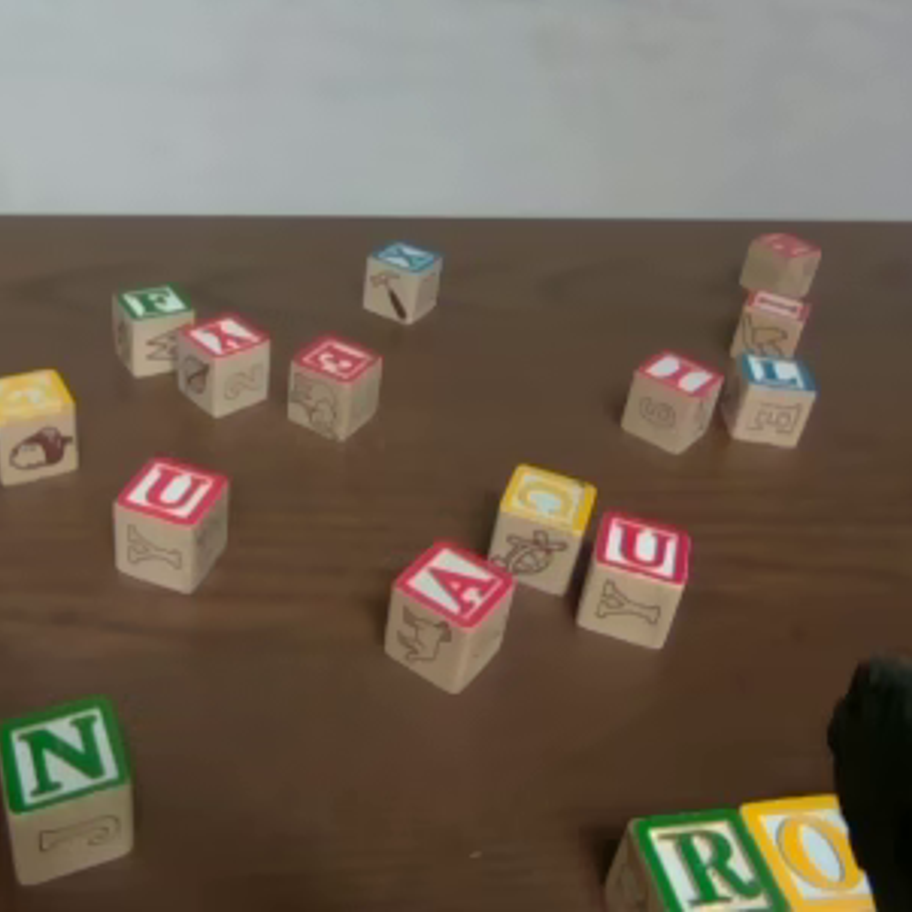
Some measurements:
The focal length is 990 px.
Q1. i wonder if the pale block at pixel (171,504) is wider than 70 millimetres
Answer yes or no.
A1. No.

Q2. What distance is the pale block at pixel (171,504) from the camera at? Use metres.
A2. 0.329 metres.

